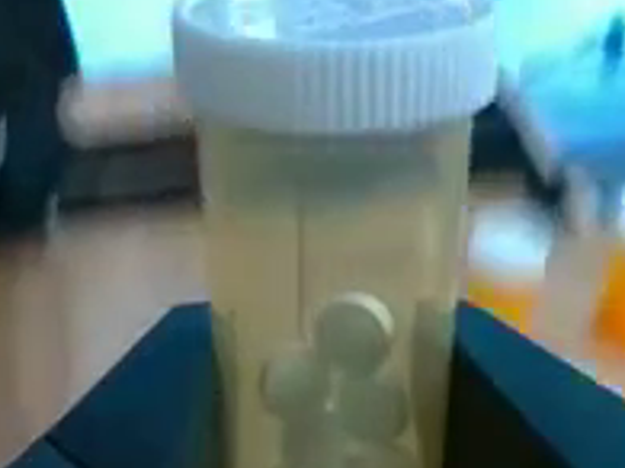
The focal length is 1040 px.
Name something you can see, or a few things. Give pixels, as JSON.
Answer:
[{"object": "clear bottle", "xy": [331, 312]}]

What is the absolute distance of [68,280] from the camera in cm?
63.8

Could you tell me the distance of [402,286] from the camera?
0.089 metres

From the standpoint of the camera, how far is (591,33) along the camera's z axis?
8.202ft

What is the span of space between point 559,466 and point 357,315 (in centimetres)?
2.3

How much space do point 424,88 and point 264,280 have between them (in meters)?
0.022

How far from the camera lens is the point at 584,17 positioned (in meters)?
2.551

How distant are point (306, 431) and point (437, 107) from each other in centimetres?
3.1

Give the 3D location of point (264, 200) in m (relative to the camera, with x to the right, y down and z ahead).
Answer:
(-0.004, -0.003, 0.086)

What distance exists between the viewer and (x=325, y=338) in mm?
89

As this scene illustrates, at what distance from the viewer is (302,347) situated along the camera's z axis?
90mm

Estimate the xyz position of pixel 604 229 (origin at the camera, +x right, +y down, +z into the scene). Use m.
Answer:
(0.126, -0.003, 0.466)

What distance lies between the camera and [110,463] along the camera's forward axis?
7.1cm

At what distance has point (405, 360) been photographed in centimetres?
9.2
